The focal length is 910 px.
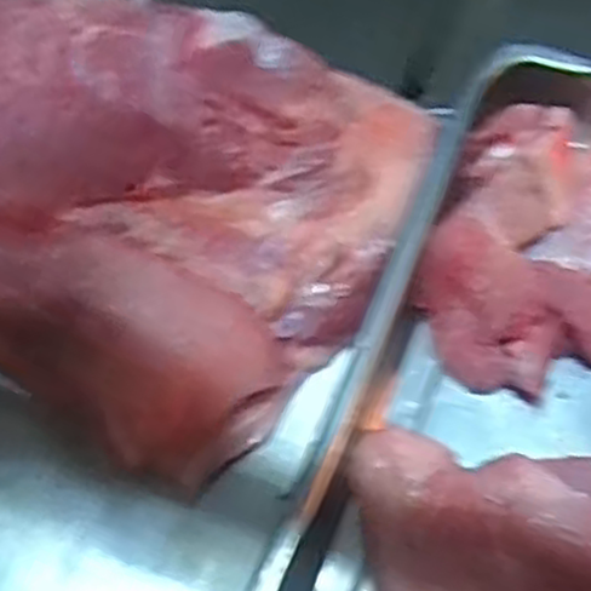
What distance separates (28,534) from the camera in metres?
0.475

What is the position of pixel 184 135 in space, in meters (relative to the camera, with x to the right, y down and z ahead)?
(-0.060, -0.085, 0.506)

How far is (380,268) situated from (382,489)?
12.3 centimetres

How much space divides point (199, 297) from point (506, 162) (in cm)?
20.2

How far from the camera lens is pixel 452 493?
45.2cm

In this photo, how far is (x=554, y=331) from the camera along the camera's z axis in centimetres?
50.0

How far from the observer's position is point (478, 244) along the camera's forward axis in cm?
50.2

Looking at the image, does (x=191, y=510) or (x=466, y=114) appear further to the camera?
(x=466, y=114)

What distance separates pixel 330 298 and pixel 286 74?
0.134 metres

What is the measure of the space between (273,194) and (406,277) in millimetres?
85

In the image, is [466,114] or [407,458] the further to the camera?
[466,114]

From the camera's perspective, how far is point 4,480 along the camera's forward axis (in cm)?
48.7

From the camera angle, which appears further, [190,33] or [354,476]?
[190,33]

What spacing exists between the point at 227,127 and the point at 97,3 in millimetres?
118

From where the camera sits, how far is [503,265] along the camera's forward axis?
0.502 meters

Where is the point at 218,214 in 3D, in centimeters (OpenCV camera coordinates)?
(-4.2, -4.3, 50.1)

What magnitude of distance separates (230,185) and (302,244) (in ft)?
0.163

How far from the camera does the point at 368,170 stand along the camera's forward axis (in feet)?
1.702

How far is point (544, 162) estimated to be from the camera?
52.5 cm

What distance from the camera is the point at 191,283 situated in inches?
18.83

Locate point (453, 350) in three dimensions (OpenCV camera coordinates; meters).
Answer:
(0.087, 0.031, 0.510)
